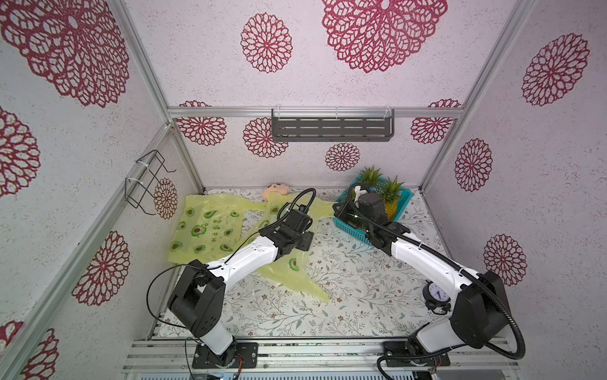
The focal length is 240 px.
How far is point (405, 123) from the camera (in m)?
1.007
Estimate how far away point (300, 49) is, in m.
0.793
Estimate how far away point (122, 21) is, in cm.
71.2
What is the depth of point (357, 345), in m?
0.790
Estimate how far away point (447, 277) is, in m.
0.474
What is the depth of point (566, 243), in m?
0.608
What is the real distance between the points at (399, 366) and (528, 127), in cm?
83.1
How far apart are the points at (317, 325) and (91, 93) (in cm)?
95.6
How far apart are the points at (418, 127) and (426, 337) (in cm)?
82.2
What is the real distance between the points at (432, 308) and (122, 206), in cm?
107.4
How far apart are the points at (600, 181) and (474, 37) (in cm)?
56.6
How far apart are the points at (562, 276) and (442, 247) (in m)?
0.412
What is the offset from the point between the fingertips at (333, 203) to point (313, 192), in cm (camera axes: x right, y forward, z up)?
-7.5, -8.5, 3.3
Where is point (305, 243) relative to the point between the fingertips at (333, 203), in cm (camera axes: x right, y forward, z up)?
-10.0, -4.0, -13.4
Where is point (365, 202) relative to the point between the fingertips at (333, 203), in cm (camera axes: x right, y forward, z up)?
5.8, -20.6, -0.3
